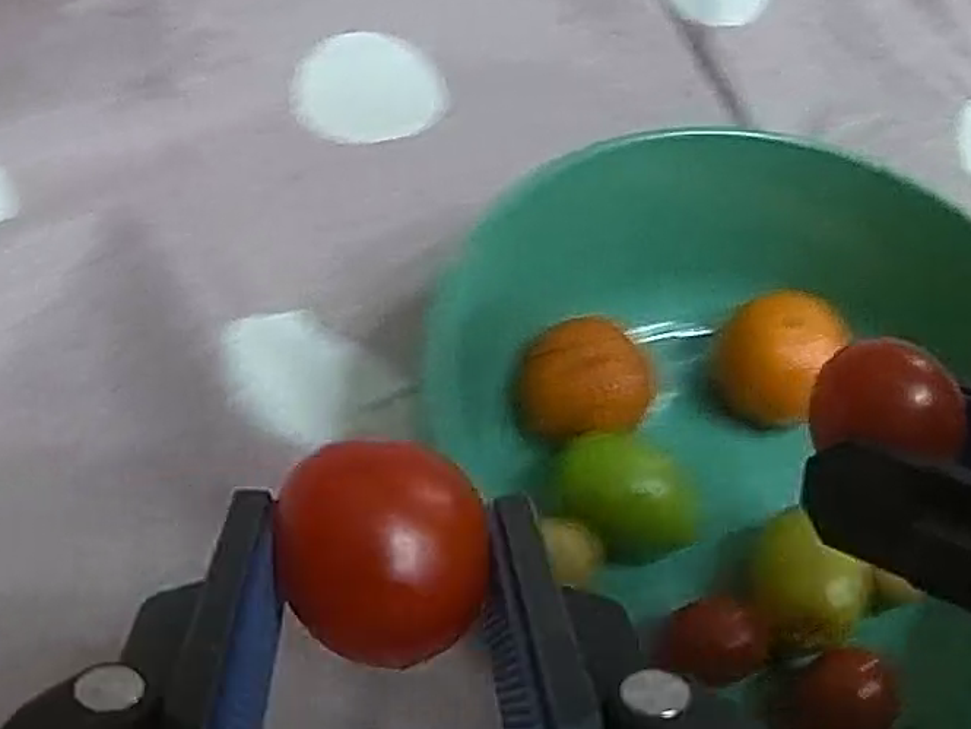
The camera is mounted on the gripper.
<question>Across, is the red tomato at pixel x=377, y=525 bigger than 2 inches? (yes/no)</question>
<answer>no</answer>
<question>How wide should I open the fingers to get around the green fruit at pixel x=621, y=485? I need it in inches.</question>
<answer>about 1.1 inches</answer>
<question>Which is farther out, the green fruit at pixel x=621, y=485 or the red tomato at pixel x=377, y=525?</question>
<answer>the green fruit</answer>
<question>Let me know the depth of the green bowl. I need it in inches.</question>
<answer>about 11.2 inches</answer>
